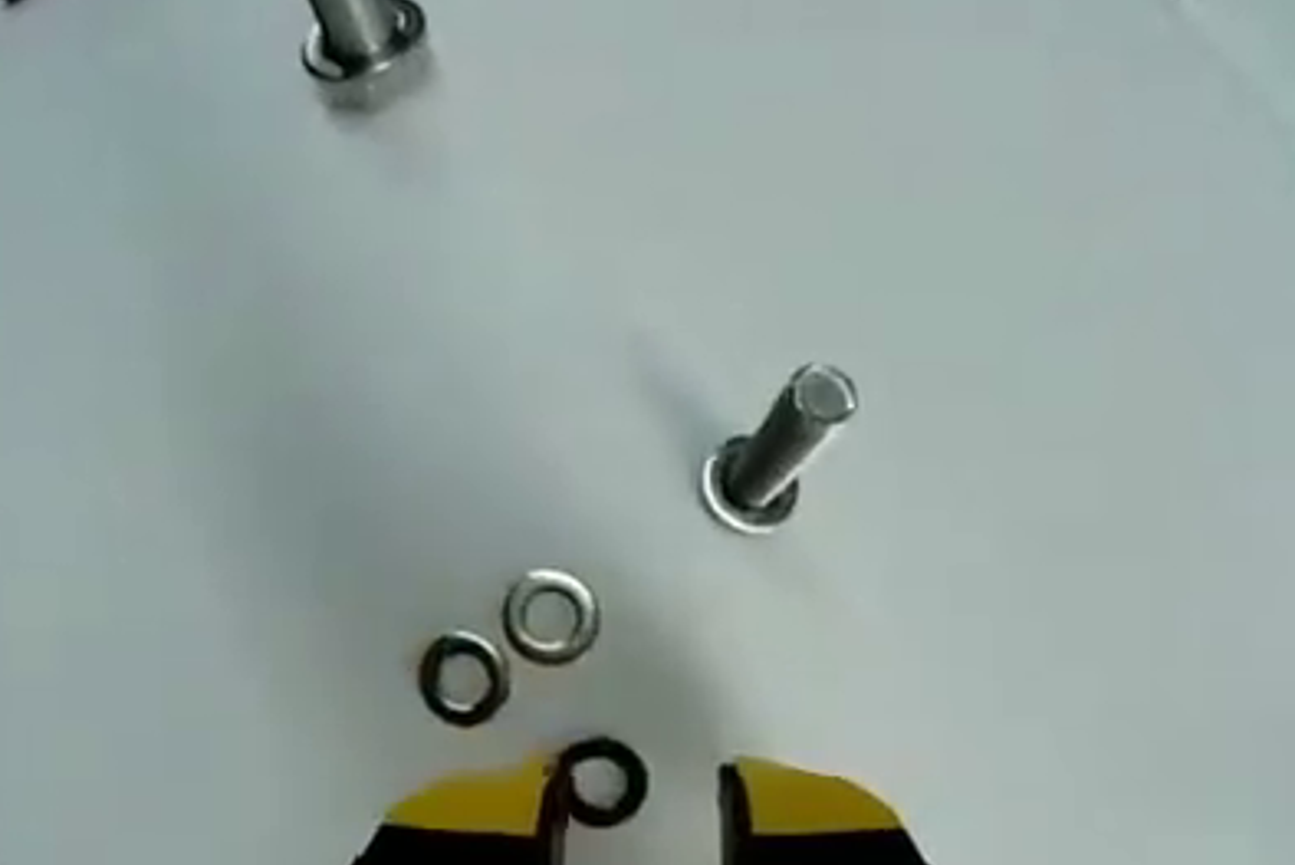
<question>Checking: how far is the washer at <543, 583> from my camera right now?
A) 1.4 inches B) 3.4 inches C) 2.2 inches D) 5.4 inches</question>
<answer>D</answer>
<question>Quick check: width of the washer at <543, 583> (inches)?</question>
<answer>0.7 inches</answer>
